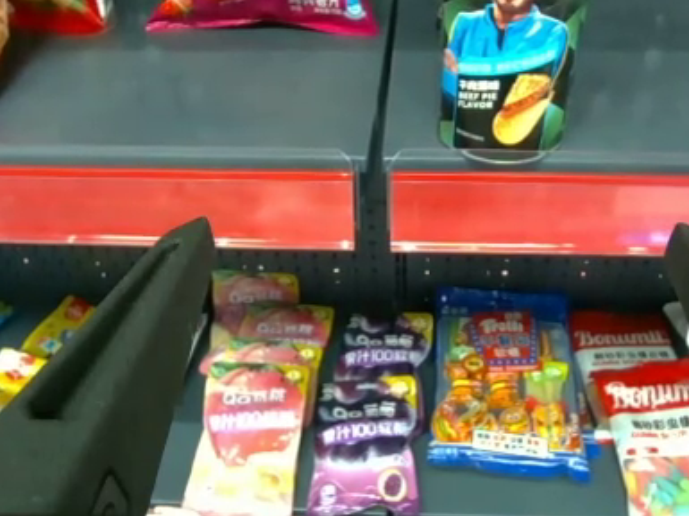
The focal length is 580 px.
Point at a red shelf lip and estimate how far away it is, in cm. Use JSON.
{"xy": [40, 205], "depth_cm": 29.9}
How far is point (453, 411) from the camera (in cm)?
60.9
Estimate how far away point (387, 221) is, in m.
0.297
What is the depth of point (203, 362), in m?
0.665
